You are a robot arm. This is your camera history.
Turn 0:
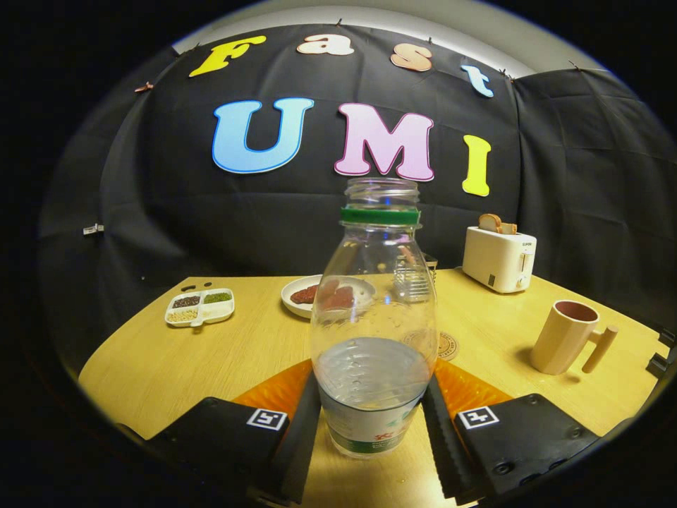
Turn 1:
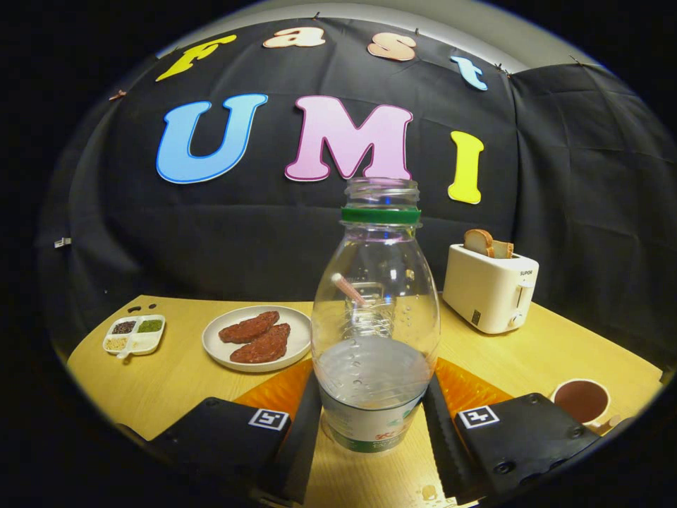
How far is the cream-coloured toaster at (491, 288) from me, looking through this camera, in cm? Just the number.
34.0
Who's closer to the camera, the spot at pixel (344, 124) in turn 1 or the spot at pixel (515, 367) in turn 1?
spot at pixel (515, 367) in turn 1
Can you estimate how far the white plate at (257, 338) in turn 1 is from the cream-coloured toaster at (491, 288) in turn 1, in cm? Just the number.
42.5
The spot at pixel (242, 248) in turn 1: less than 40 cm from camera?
no
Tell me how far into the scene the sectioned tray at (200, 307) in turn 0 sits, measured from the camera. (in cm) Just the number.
37.7
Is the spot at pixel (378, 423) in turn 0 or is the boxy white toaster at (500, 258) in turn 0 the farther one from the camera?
boxy white toaster at (500, 258) in turn 0
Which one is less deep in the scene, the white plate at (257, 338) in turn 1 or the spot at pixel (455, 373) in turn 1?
spot at pixel (455, 373) in turn 1
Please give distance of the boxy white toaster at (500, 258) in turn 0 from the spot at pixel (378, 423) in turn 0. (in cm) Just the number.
53.2
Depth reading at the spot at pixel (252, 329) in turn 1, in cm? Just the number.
37.8
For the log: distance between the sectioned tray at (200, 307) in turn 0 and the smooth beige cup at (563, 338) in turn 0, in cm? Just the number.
57.5
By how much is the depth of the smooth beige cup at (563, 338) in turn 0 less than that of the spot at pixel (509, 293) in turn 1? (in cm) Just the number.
16.6
